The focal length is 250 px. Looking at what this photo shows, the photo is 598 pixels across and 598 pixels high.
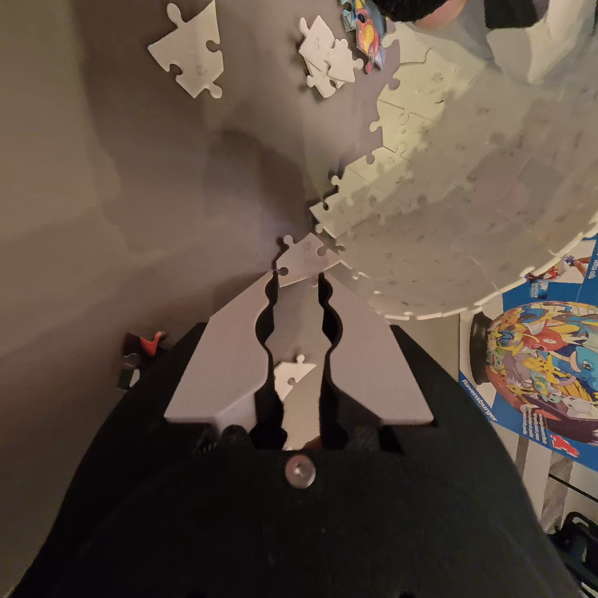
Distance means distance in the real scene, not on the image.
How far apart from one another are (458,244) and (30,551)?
266mm

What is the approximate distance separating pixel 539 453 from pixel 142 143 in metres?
0.73

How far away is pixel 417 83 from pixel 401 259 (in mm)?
95

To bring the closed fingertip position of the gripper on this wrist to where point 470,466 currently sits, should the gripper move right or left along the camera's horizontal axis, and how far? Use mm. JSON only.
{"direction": "right", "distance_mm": 37}

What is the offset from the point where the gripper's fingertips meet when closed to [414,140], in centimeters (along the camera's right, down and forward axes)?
(7.0, -8.2, 0.1)

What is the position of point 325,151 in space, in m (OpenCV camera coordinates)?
(0.017, -0.096, 0.163)

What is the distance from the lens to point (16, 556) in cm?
11.2

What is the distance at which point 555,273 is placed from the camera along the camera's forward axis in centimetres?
19.6

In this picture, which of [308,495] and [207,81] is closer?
[308,495]

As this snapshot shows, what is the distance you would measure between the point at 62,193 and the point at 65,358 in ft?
0.23

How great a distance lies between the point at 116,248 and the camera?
0.382ft

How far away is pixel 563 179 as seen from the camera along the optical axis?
0.11 metres

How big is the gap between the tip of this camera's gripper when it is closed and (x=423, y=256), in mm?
81

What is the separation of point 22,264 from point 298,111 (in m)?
0.16

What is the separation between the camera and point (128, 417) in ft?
0.20

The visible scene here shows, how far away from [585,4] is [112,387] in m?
0.22

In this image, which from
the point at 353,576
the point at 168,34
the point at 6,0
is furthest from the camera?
the point at 168,34

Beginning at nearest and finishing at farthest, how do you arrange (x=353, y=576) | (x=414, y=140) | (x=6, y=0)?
(x=353, y=576) → (x=6, y=0) → (x=414, y=140)

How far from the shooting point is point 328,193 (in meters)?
0.17

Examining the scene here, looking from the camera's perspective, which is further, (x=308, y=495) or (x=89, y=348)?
(x=89, y=348)

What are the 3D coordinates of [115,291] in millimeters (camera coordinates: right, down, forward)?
(-86, -4, 118)

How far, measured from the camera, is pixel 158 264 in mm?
126

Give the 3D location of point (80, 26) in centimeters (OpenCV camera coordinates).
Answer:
(-8.8, -11.0, 10.1)

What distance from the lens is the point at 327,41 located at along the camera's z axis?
0.15 meters

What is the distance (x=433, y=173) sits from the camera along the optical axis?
0.16 meters

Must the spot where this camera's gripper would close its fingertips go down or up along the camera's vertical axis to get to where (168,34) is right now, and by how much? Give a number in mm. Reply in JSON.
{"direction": "up", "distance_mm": 107}

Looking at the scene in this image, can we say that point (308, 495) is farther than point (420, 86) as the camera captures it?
No
